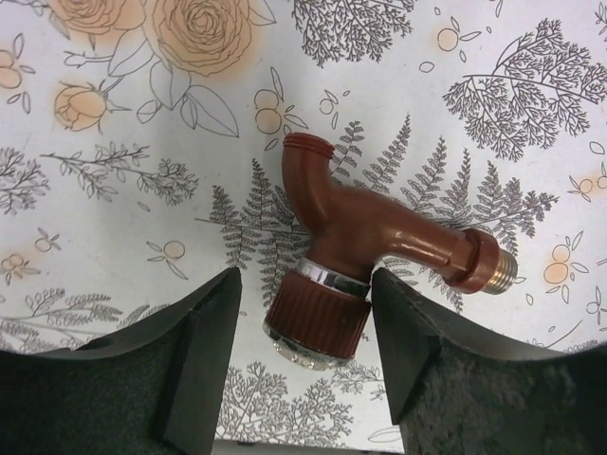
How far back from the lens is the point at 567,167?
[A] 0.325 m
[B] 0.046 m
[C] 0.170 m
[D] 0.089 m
C
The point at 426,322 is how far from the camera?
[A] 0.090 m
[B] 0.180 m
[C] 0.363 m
A
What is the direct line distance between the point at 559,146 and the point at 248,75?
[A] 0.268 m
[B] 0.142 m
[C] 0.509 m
B
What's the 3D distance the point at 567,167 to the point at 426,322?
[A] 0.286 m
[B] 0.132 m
B
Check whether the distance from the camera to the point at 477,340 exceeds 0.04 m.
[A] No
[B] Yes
B
